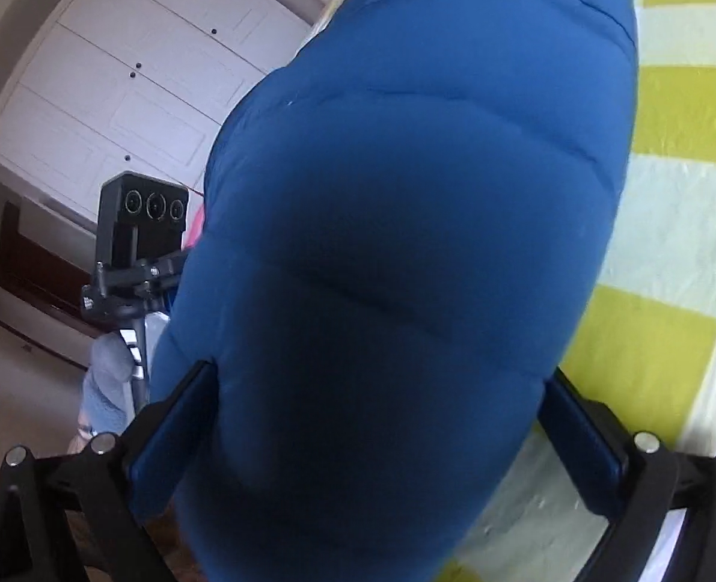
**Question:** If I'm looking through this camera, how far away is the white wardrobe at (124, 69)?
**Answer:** approx. 151.4cm

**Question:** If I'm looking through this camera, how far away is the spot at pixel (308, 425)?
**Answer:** approx. 9.9cm

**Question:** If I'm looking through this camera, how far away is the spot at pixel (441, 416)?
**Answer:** approx. 9.4cm

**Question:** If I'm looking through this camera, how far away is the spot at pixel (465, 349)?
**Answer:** approx. 9.3cm

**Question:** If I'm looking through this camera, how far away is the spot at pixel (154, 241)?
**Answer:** approx. 29.6cm

